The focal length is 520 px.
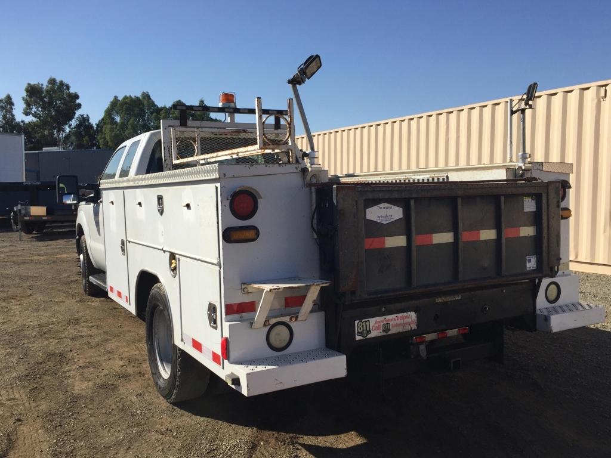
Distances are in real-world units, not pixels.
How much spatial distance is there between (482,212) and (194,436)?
7.98 feet

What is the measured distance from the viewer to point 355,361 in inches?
135

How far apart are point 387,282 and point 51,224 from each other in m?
23.0

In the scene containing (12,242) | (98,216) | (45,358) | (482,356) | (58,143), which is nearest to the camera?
(482,356)

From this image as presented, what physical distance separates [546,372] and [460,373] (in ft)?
2.47

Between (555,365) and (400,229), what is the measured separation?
2.63 metres

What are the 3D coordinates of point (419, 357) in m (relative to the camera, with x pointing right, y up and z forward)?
(0.77, -0.86, 3.50)

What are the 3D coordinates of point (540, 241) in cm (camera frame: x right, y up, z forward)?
(166, -9, 367)

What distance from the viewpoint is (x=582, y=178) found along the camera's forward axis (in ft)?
29.6

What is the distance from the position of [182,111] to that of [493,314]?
2.95 m

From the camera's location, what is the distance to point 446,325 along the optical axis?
11.3 ft

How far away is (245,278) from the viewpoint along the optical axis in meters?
2.91

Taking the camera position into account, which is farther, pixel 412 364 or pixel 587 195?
pixel 587 195

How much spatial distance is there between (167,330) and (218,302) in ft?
4.30

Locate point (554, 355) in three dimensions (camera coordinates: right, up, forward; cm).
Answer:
(238, -122, 499)

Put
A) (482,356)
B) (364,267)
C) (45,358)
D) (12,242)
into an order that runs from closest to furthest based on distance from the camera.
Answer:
(364,267) → (482,356) → (45,358) → (12,242)

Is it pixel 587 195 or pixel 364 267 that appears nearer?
pixel 364 267

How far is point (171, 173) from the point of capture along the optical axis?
348cm

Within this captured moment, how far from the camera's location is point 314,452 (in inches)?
128

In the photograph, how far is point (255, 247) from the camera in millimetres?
2945

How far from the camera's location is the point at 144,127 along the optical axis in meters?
56.7

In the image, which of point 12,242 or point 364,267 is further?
point 12,242

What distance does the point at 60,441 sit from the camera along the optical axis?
3.49 metres
